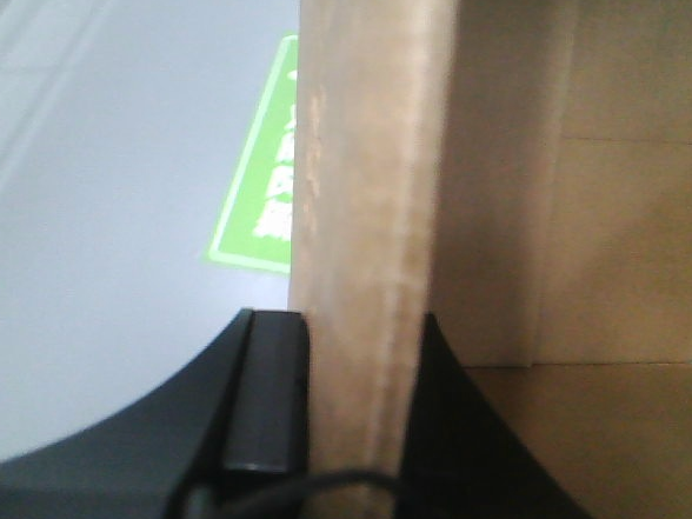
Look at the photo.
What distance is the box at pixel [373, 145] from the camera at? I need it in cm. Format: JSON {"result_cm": 7.5}
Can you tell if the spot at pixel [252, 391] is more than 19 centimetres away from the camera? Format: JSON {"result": false}
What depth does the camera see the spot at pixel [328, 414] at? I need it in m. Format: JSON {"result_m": 0.084}
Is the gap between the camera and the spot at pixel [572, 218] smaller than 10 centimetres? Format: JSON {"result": false}
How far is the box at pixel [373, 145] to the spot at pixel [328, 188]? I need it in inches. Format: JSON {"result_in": 1.1}
